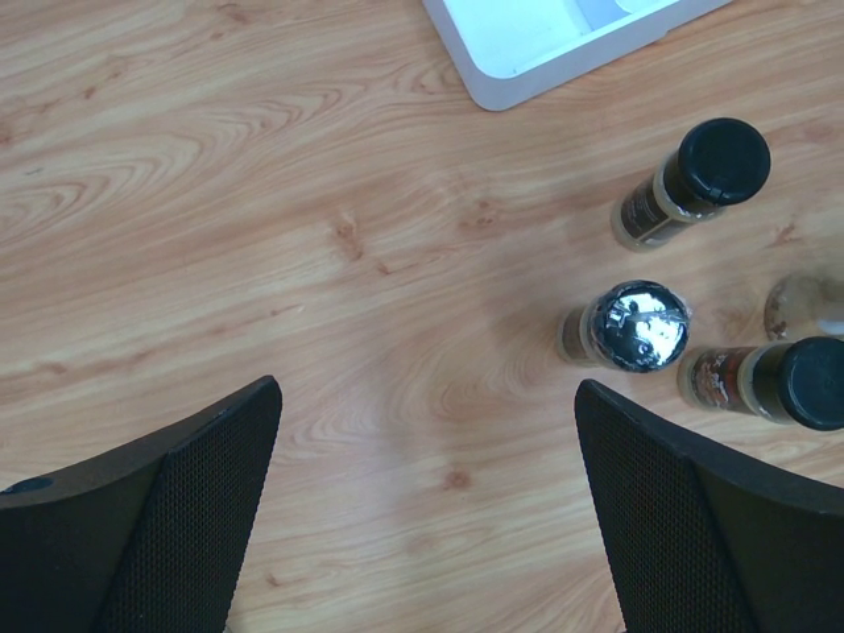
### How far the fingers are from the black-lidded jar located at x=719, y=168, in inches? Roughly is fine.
Approximately 7 inches.

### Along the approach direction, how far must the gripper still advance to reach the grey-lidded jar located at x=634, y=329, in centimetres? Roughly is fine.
Approximately 6 centimetres.

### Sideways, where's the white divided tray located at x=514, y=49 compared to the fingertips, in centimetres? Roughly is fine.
Right 6 centimetres.

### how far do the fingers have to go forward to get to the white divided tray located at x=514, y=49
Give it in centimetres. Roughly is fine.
Approximately 28 centimetres.

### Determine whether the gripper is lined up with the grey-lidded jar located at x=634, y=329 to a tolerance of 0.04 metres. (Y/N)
N.

